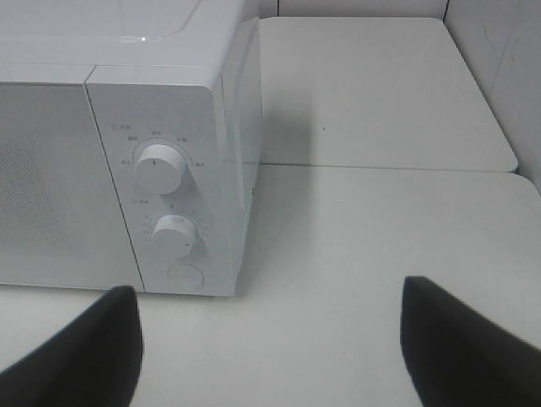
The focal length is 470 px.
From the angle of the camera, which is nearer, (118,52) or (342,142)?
(118,52)

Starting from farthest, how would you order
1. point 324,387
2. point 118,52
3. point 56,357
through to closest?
point 324,387 > point 118,52 > point 56,357

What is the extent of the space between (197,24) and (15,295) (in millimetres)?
325

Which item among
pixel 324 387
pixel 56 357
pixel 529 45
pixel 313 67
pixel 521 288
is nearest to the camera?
pixel 56 357

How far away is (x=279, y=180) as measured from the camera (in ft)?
2.093

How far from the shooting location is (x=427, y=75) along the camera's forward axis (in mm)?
874

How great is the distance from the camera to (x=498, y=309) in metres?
0.494

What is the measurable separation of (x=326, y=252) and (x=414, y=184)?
0.180 meters

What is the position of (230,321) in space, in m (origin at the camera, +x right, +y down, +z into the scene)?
(-0.040, 0.117, 0.470)

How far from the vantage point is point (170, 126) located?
34.3 centimetres

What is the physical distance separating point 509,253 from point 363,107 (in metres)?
0.341

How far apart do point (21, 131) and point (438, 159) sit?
1.772ft

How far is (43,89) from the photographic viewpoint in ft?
1.079

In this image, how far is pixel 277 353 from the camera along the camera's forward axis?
0.446 meters

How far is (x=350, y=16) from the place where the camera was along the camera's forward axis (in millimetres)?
1083

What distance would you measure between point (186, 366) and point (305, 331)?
0.117m

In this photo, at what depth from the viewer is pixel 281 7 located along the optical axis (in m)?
1.024

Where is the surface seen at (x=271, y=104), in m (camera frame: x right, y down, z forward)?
(0.002, -0.167, 0.787)

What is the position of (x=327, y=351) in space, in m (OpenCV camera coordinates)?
(0.054, 0.139, 0.449)

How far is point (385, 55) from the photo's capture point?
3.090 feet

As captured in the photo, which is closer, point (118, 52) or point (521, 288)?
point (118, 52)

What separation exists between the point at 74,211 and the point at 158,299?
0.437 feet

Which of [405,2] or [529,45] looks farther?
[405,2]
